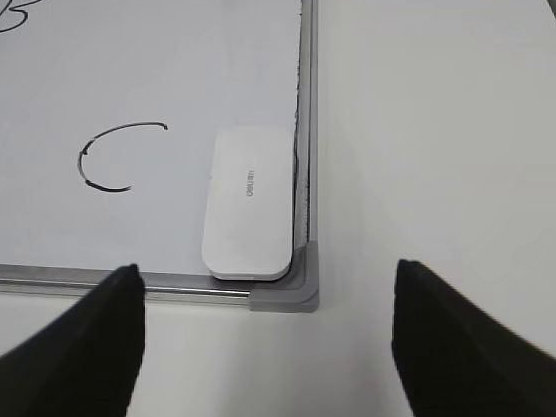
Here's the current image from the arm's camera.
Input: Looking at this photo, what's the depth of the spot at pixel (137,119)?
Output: 43.0cm
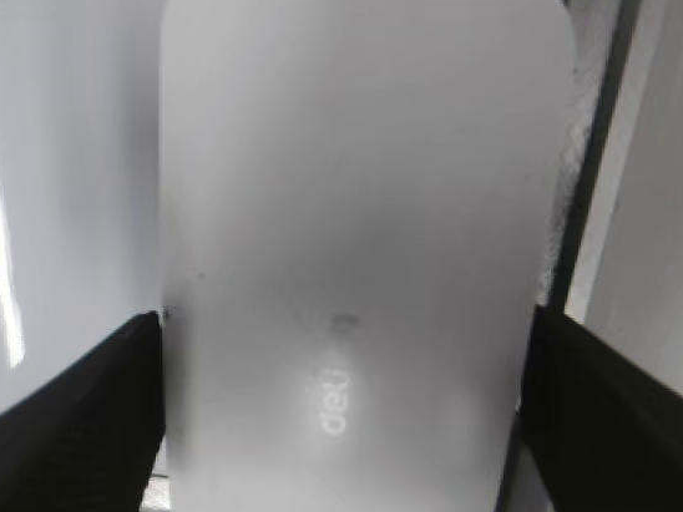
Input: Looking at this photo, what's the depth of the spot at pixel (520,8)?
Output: 8.7cm
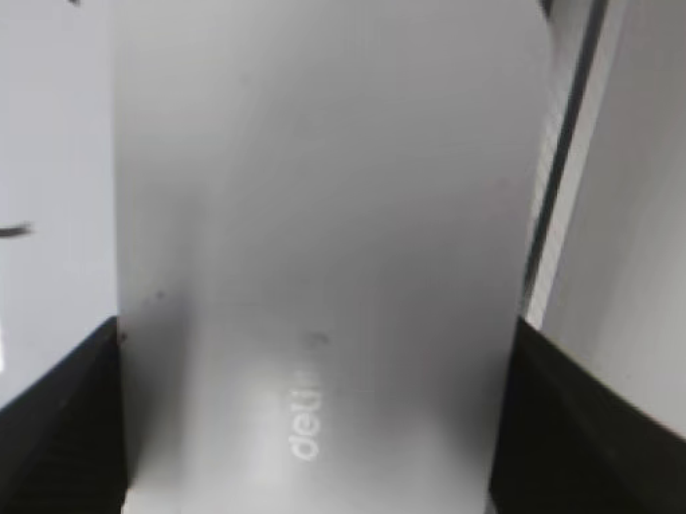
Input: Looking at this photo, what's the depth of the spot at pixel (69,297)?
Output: 21.1cm
